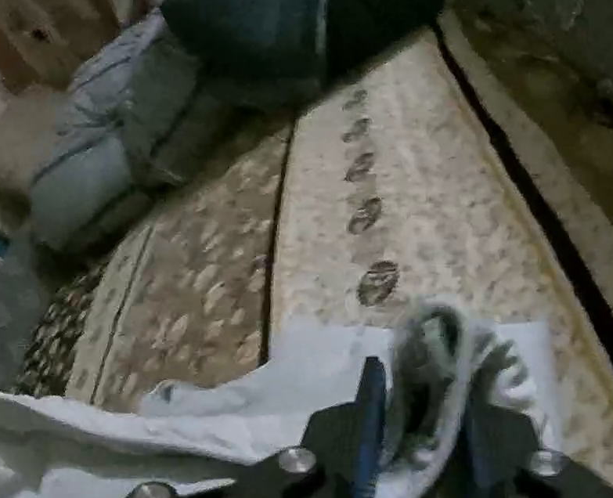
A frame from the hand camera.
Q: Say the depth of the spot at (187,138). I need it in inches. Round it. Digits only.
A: 42
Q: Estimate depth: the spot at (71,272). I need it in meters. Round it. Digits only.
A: 1.42
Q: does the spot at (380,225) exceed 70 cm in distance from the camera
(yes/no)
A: No
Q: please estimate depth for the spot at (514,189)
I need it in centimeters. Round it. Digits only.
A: 38
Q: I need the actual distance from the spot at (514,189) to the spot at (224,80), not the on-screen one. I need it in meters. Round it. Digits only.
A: 0.76
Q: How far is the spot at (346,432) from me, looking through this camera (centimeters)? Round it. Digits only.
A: 9
